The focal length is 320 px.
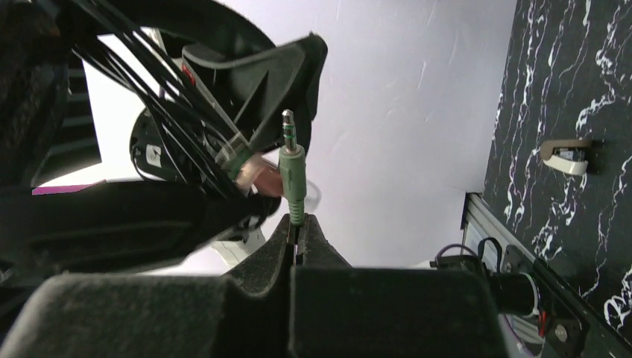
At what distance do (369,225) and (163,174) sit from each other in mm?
587

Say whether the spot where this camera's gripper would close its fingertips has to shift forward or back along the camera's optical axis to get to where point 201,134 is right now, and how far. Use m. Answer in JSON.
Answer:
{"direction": "forward", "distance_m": 0.029}

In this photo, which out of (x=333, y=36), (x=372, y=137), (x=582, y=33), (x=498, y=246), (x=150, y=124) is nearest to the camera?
(x=150, y=124)

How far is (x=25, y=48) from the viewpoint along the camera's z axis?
0.447ft

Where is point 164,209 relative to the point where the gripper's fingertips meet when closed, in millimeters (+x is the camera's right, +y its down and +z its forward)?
(-54, -7, -18)

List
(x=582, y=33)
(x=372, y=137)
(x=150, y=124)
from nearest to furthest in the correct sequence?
(x=150, y=124)
(x=582, y=33)
(x=372, y=137)

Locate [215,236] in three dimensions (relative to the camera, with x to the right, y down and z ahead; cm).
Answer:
(-4.7, 2.6, 15.2)

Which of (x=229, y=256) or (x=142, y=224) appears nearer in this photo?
(x=142, y=224)

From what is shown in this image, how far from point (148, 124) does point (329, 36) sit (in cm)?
50.0

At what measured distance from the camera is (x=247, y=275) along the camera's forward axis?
0.080 meters

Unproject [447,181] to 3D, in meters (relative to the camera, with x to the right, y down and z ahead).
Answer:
(0.311, -0.002, 0.765)

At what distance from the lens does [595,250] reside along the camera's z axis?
1.223 ft

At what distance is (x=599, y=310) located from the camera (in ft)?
1.190

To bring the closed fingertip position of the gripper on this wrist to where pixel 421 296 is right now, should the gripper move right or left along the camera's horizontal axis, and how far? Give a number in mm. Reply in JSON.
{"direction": "right", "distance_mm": 18}

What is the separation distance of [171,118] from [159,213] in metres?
0.062

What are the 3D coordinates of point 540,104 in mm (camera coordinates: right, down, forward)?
(345, -119, 492)

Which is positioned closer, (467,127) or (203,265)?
(467,127)

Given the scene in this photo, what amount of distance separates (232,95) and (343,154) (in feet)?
1.790

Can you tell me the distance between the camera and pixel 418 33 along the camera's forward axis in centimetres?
66.5

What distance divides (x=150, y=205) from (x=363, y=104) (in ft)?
2.129

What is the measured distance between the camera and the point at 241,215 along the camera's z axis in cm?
16.2

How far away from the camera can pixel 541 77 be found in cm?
49.2

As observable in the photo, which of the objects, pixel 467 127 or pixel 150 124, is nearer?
pixel 150 124

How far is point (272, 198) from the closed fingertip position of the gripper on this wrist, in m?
0.033

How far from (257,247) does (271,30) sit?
0.491 meters

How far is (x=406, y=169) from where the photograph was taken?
76.6 centimetres

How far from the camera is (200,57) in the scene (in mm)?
235
